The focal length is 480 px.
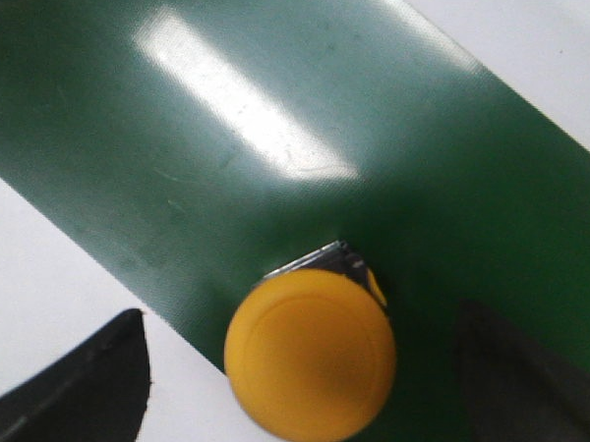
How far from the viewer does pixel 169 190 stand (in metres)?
0.183

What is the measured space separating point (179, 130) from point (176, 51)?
0.030 metres

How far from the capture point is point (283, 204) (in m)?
0.179

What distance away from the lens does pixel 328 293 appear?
0.113m

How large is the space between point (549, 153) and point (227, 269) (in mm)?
122

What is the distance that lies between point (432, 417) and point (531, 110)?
116mm

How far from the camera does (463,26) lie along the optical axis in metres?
0.239

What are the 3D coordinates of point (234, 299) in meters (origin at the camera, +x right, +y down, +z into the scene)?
(-0.023, 0.029, 0.182)

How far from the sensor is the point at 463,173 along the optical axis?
173 millimetres

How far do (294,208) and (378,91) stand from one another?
52 mm

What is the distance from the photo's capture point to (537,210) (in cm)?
17.2

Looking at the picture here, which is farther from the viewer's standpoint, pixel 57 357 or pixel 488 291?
pixel 57 357

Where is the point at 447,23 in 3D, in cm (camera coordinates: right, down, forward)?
(7.6, -9.8, 23.9)

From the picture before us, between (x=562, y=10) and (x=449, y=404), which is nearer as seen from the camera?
(x=449, y=404)

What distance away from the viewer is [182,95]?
18.2 centimetres

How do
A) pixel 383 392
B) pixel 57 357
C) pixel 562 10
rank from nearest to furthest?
1. pixel 383 392
2. pixel 562 10
3. pixel 57 357

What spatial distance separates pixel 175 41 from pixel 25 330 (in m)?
0.181

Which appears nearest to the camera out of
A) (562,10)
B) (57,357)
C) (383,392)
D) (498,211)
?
(383,392)

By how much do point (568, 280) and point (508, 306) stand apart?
0.89 inches

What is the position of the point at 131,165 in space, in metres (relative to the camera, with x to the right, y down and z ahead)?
(-0.062, -0.021, 0.184)

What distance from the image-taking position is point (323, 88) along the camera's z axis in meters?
0.177

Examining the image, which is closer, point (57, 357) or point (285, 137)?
point (285, 137)

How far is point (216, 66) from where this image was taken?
0.181m
